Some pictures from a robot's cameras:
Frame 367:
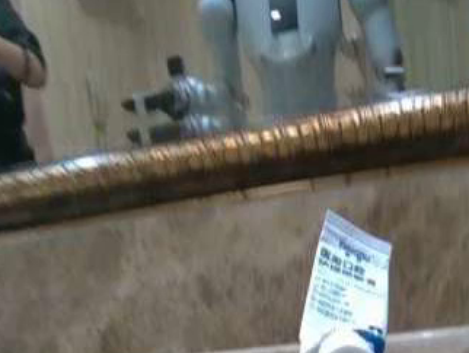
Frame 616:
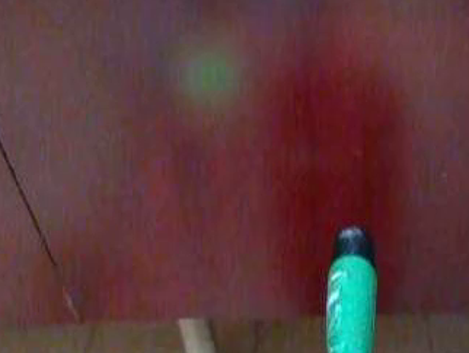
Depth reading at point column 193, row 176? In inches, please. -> 20.3 in
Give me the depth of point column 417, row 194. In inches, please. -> 19.0 in
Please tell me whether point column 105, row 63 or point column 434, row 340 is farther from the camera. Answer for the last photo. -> point column 434, row 340
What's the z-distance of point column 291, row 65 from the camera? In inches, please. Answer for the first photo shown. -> 49.7 in
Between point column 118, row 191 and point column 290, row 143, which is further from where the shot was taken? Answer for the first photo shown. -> point column 118, row 191
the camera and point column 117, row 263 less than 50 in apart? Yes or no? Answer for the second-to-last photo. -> yes
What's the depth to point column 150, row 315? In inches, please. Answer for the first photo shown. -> 21.3 in
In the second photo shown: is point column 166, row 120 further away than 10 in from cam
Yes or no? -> yes
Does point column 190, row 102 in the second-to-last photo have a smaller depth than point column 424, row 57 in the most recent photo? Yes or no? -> no
